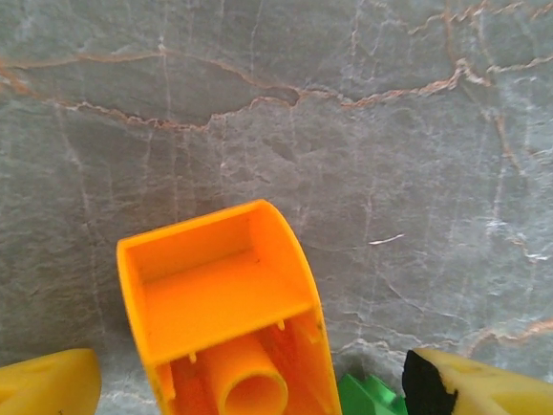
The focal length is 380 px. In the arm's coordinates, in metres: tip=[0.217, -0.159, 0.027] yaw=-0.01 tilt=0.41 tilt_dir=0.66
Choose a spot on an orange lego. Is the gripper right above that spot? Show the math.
Orange lego: pixel (221, 292)
Where the gripper would land: (247, 369)
Gap right in the image ~ -0.009 m
Gap up in the image ~ 0.025 m
Image right, in the arm's axes = (cos(yaw), sin(yaw)) = (cos(-0.01), sin(-0.01)) = (1.000, -0.010)
Image up, in the arm's axes = (-sin(yaw), cos(yaw)) = (0.010, 1.000)
Move = gap right * image right + gap up * image up = -0.009 * (1.000, -0.010) + 0.025 * (0.010, 1.000) = (-0.009, 0.025) m
New position = tip + move = (0.217, -0.159) + (-0.009, 0.025) = (0.208, -0.134) m
Distance to move = sqrt((-0.009)**2 + 0.025**2) = 0.027 m
Lined up (within 0.02 m)? 0.027 >= 0.02, so no
